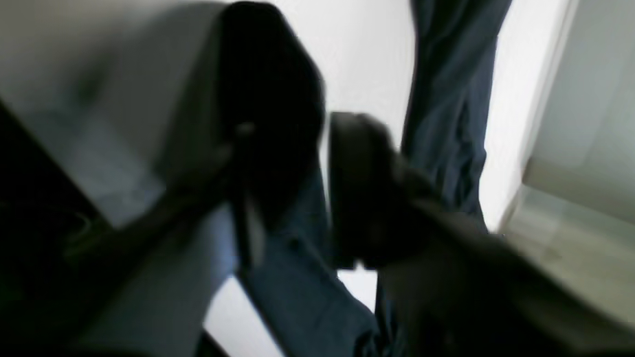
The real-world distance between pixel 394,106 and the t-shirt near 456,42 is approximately 7.0 cm.
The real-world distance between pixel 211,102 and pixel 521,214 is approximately 106.6 cm.
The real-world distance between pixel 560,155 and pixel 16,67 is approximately 95.9 cm.
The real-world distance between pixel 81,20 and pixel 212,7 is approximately 5.1 cm.
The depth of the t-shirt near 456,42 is 29.0 cm.
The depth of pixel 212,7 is 15.0 cm.
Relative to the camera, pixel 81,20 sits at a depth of 11.8 cm.
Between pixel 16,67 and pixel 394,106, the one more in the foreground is pixel 16,67.
